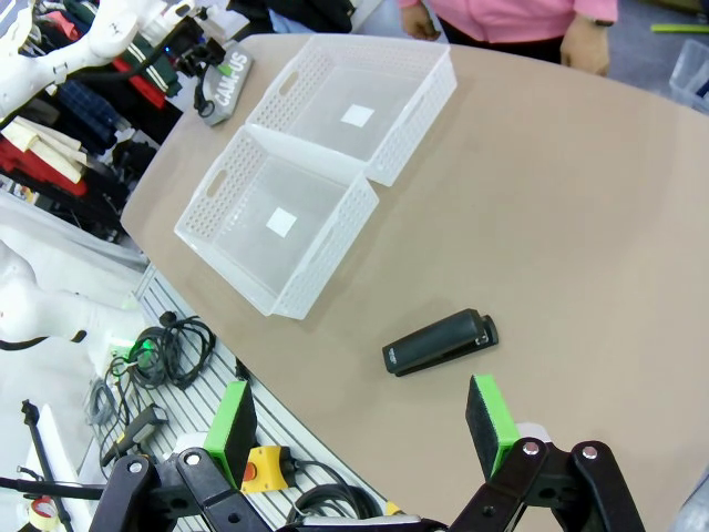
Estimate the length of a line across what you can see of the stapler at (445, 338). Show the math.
Real size: about 12.1 cm
Edge pixels: (384, 360), (493, 322)
Size in the image = sqrt((493 - 384)^2 + (360 - 322)^2) = 115 px
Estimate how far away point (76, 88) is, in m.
1.31
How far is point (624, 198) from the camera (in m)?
0.38
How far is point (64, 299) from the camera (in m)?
0.74
